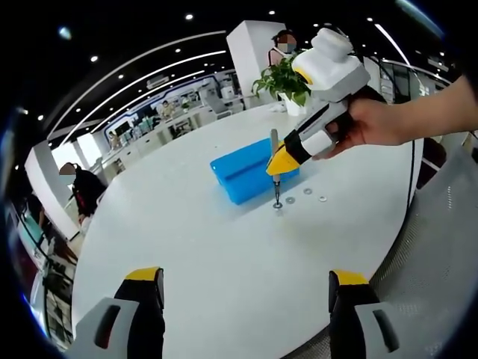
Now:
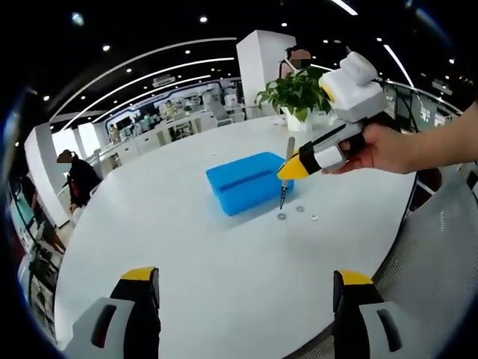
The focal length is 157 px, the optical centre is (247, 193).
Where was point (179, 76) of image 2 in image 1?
[173, 75]
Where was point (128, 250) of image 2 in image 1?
[139, 251]
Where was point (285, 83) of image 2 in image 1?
[280, 69]
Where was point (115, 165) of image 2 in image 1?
[119, 170]
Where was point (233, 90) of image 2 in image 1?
[229, 83]
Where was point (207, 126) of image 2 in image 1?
[206, 120]
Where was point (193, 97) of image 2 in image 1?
[189, 94]
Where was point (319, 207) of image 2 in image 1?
[326, 188]
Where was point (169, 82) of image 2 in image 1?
[164, 82]
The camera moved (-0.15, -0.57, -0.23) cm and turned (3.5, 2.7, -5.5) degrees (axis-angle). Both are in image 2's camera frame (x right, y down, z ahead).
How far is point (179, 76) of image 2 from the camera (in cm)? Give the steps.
In image 1: (173, 75)
Lens distortion: too large to triangulate
Depth by eye ≈ 343.6 cm
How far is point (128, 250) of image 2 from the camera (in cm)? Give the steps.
In image 1: (139, 251)
Lens distortion: too large to triangulate
Depth by eye ≈ 24.5 cm
